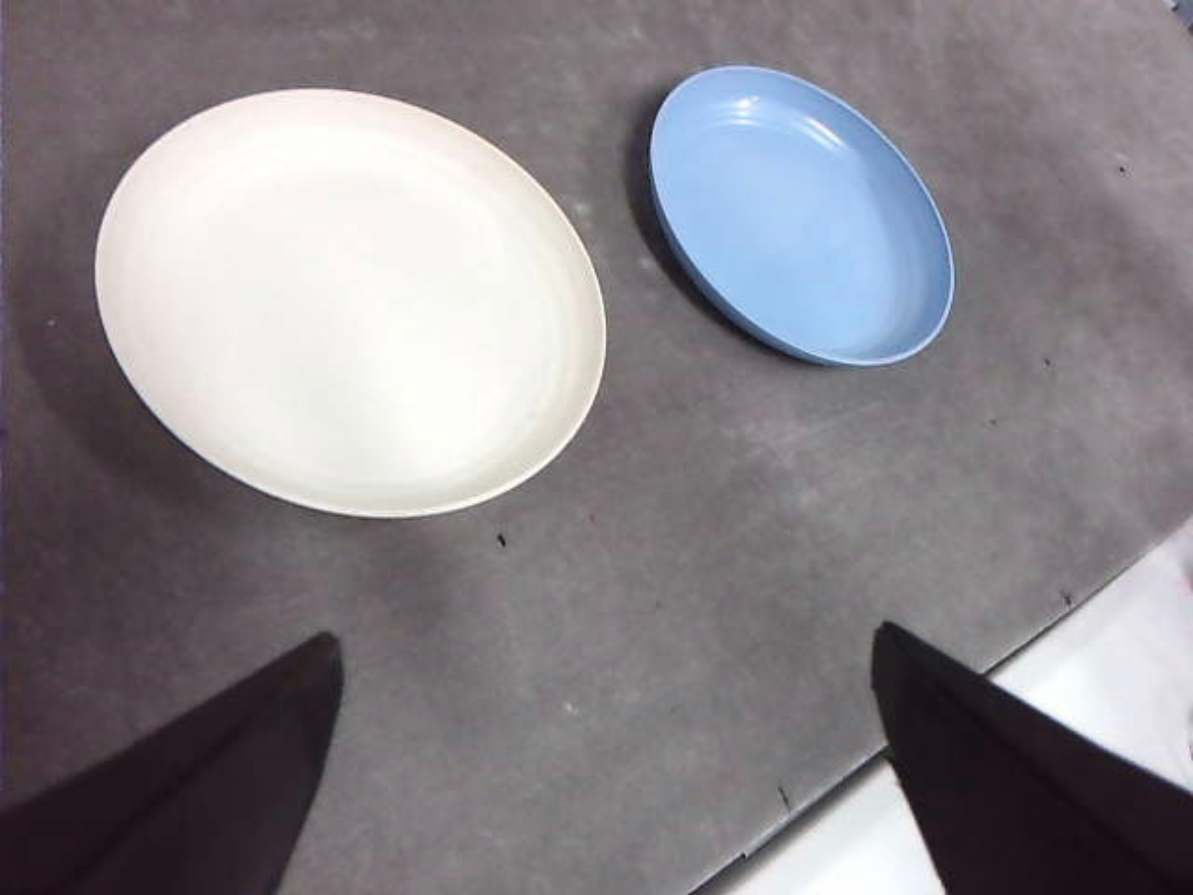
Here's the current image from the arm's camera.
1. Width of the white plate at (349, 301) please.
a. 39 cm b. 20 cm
b.
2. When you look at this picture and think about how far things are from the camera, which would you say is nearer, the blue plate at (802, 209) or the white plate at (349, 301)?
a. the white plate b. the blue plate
a.
